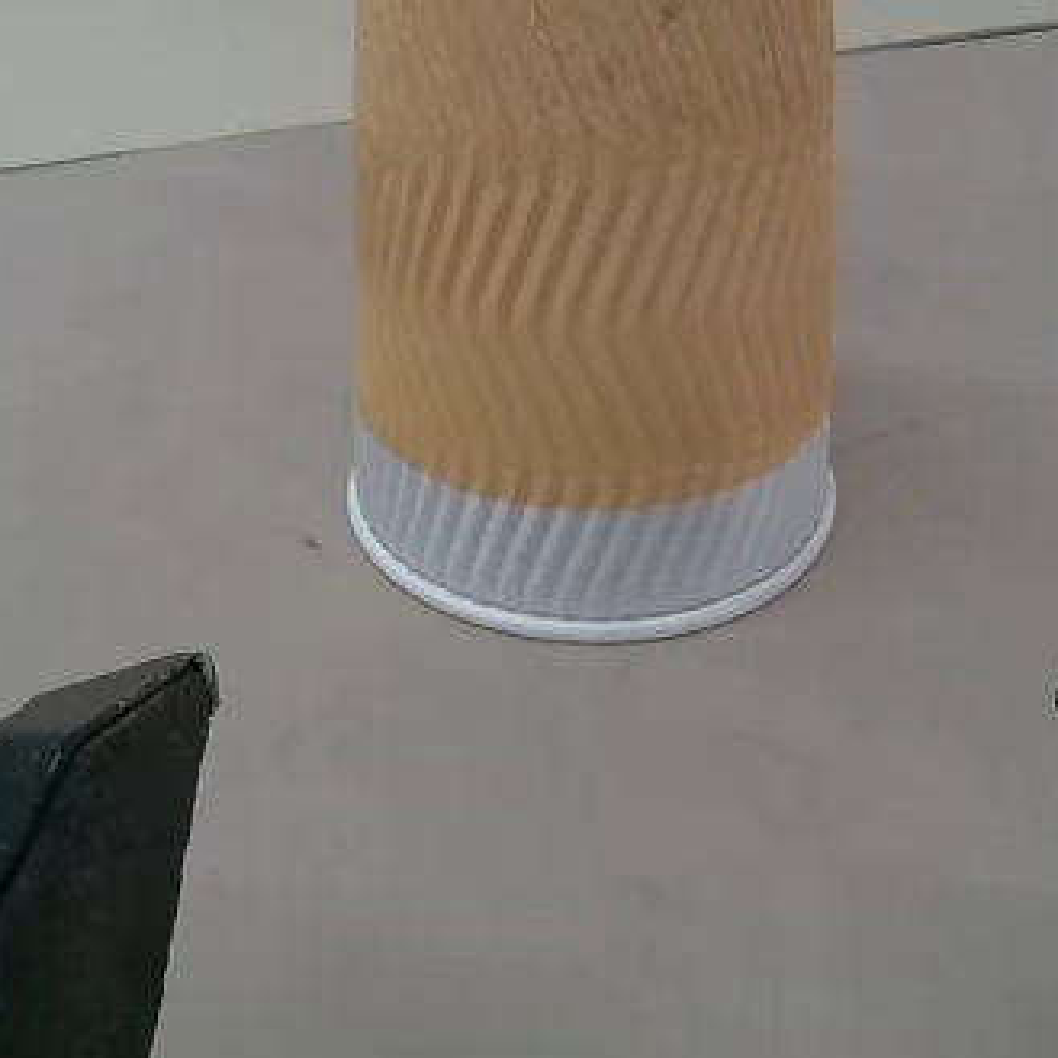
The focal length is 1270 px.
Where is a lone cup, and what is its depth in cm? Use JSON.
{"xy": [593, 249], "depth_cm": 14.4}
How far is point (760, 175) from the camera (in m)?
0.146
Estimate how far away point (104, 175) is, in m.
0.299
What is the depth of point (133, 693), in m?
0.088
